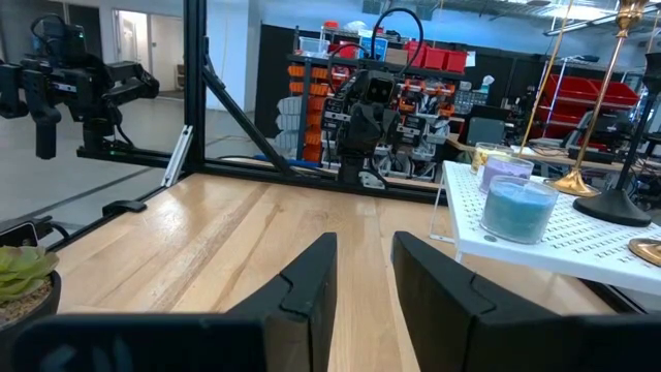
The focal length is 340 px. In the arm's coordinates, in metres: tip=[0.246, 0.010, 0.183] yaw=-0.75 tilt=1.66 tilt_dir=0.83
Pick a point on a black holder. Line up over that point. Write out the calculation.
Black holder: at (609, 207)
Going straight down, the gripper lands: below the image
Gap right in the image ≈ 0.292 m
Gap up in the image ≈ 0.237 m
Image right, in the arm's axes = (cos(yaw), sin(yaw)) = (cos(-0.75), sin(-0.75)) = (0.732, -0.682)
Image up, in the arm's axes = (-sin(yaw), cos(yaw)) = (0.682, 0.732)
Move = gap right × image right + gap up × image up = 0.292 × (0.732, -0.682) + 0.237 × (0.682, 0.732) = (0.375, -0.026) m
New position = tip + move = (0.246, 0.010) + (0.375, -0.026) = (0.621, -0.016) m
Length of the move = √(0.375² + (-0.026)²) = 0.376 m
Lined up before the move (within 0.02 m)? 0.376 ≥ 0.02, so no
